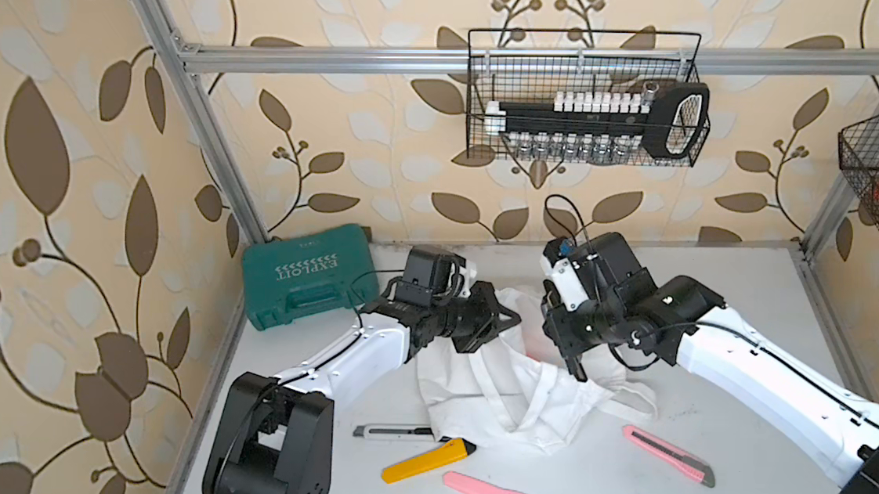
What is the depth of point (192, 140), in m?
1.03
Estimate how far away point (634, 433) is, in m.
0.95
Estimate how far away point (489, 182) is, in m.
1.14
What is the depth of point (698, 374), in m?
0.56
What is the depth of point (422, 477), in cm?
90.7
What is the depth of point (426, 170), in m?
1.12
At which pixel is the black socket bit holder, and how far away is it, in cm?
(572, 127), 87.3 cm
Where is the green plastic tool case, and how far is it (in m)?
(321, 271), 1.119 m
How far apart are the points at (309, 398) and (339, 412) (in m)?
0.05
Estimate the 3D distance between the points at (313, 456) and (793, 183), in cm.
104.5
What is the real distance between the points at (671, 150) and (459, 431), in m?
0.55
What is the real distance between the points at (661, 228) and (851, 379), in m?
0.46
